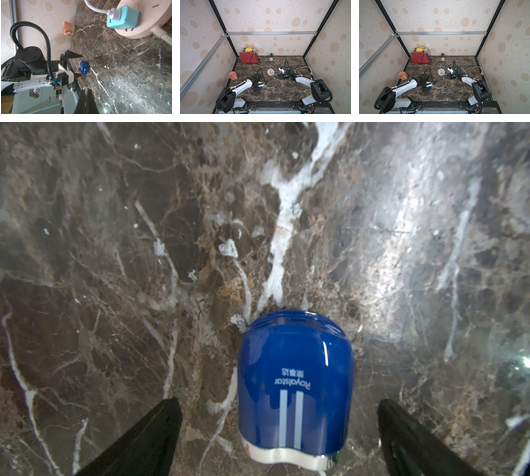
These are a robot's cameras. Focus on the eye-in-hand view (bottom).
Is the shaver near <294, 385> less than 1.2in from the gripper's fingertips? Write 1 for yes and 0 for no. 1
